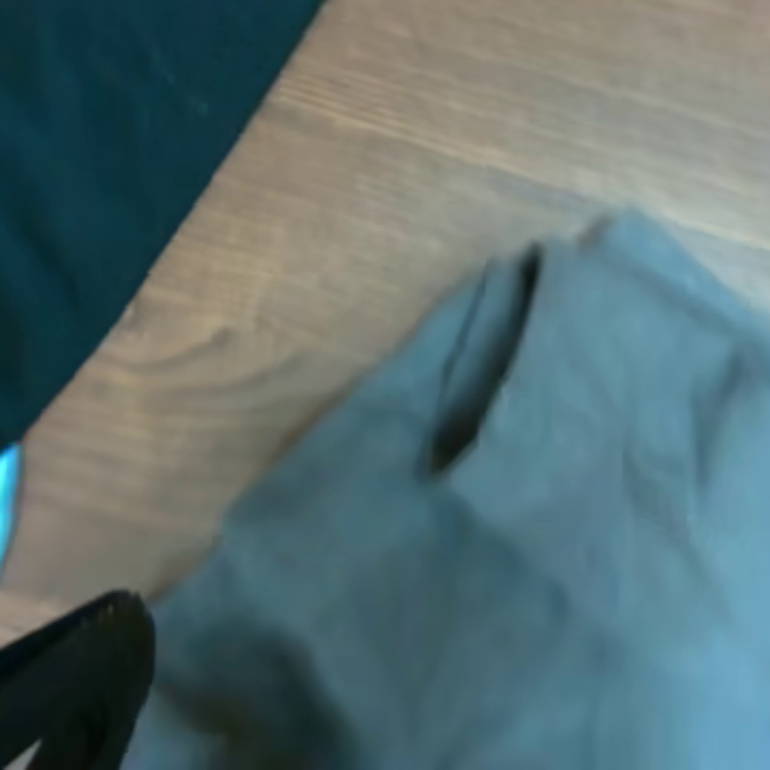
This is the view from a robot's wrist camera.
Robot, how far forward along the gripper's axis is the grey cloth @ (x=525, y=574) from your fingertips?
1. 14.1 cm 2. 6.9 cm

1.

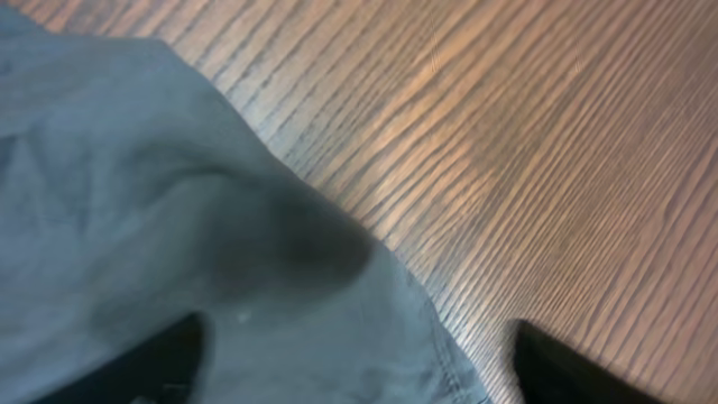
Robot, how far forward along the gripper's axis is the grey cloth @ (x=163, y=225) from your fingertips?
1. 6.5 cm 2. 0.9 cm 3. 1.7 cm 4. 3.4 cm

1.

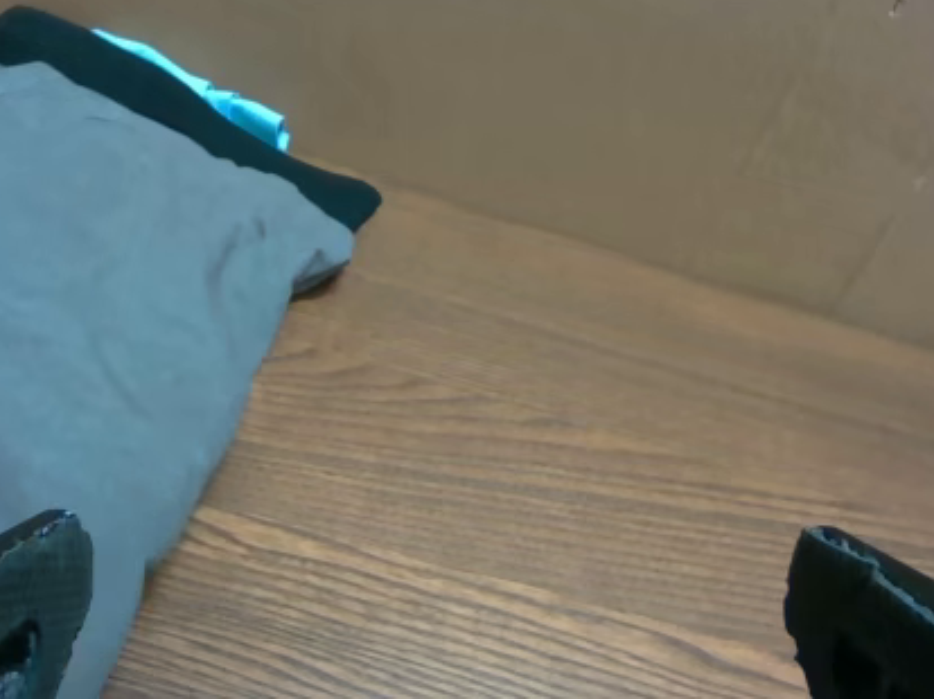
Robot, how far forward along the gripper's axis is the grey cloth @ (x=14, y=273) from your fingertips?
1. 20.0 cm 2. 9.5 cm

1.

